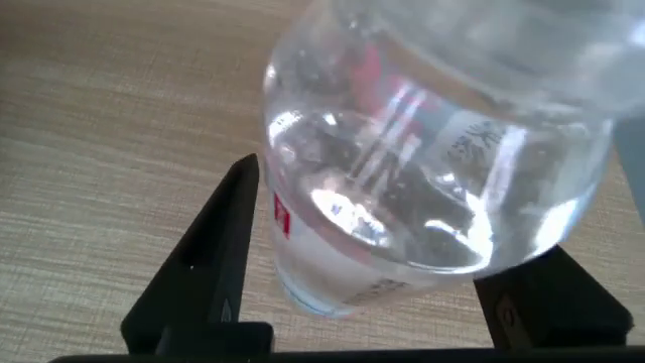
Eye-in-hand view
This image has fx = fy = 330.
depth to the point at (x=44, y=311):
6.4 in
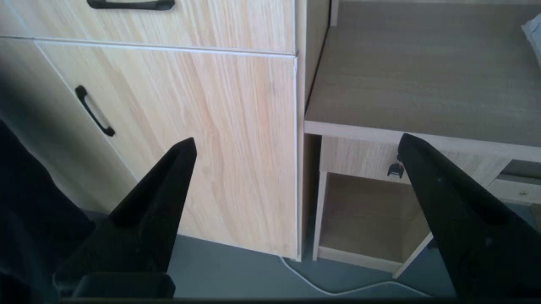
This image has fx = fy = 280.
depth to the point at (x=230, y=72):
15.5 in
